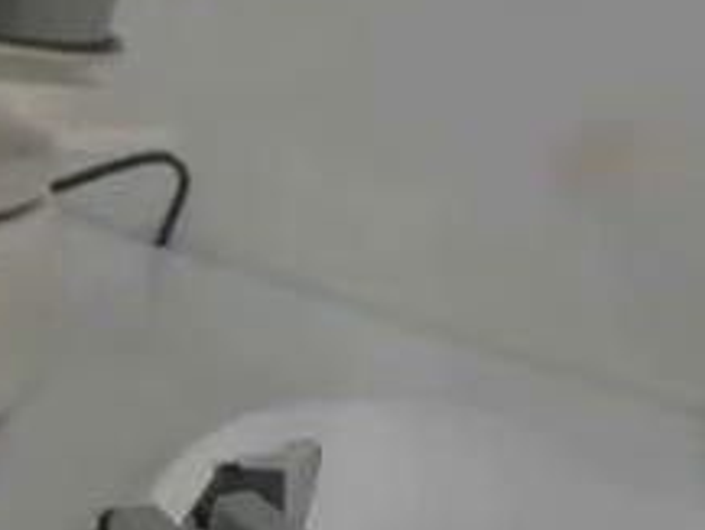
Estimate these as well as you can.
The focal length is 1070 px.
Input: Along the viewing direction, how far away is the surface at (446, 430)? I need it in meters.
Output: ~0.479 m
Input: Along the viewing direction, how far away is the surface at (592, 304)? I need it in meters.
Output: ~0.714 m
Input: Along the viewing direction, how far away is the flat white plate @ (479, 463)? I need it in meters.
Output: ~0.473 m
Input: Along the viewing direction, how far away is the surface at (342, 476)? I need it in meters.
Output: ~0.425 m
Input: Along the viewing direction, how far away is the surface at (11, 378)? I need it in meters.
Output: ~0.402 m
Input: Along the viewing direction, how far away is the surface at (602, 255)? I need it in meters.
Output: ~0.708 m
